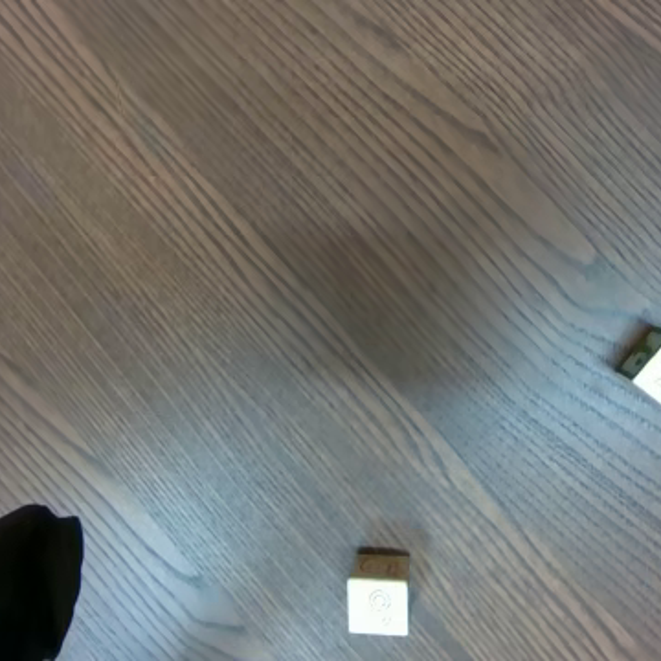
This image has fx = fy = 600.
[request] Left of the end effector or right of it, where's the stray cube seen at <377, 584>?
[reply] right
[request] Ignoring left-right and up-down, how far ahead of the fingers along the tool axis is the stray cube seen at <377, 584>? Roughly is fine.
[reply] ~14 centimeters
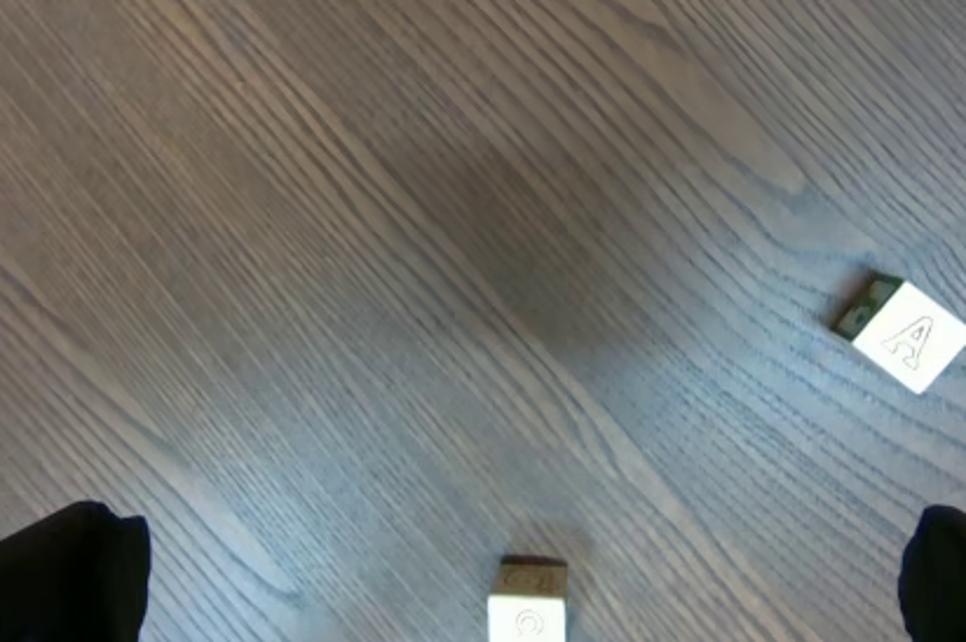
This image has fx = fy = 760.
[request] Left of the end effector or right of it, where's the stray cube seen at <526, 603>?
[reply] right
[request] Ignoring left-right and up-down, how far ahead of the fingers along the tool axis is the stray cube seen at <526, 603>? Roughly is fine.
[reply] ~14 centimeters
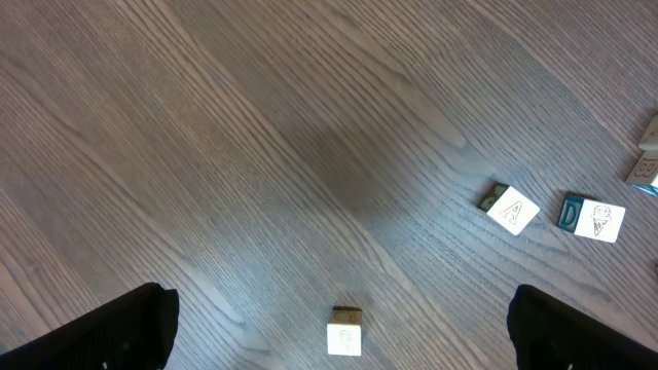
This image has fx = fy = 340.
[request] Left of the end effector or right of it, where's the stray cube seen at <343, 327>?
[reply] right
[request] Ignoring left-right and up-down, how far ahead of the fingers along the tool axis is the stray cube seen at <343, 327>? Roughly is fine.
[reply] ~14 centimeters
